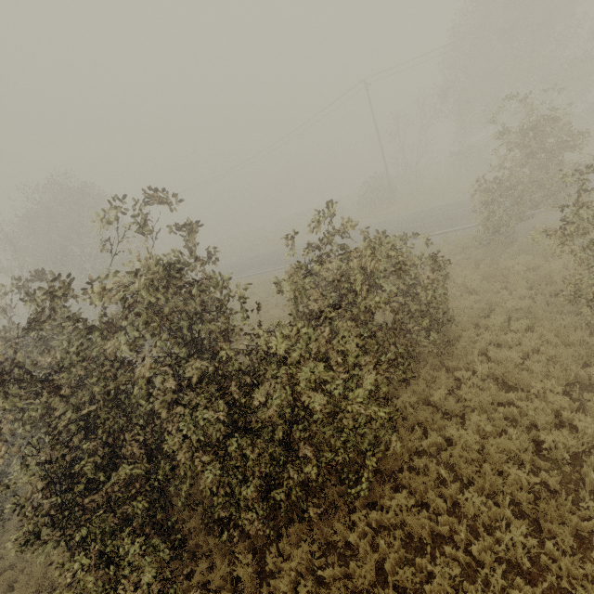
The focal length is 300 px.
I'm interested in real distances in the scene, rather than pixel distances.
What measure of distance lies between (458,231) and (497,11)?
51.0 feet

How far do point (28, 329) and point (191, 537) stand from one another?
613cm

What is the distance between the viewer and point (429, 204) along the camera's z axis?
2669cm

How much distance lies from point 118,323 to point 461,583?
8271 mm

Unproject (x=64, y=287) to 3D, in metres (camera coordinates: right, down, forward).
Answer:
(-4.56, -0.19, 5.83)

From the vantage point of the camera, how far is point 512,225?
13.6 metres

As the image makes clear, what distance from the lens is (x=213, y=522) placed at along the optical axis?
6449 mm

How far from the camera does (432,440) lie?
23.1ft

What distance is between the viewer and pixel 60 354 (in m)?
6.37

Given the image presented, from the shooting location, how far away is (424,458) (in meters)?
6.98

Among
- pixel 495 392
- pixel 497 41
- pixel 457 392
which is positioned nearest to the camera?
pixel 495 392

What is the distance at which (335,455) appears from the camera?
6.42 meters

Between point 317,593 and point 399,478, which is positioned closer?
point 317,593

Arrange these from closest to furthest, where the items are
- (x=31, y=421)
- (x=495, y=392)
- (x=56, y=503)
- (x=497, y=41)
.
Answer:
(x=56, y=503) < (x=31, y=421) < (x=495, y=392) < (x=497, y=41)

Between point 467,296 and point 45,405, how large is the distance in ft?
43.8

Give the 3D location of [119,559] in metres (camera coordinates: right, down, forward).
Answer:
(-2.77, 4.08, 4.62)

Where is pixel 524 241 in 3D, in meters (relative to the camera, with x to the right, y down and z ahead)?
(9.82, -2.38, 12.80)

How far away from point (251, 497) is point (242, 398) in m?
1.82

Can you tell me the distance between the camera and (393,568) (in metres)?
5.36

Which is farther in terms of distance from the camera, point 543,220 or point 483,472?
point 543,220

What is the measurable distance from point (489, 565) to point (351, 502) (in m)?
2.39

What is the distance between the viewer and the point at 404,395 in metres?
8.11

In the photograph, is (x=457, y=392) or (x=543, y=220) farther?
(x=543, y=220)
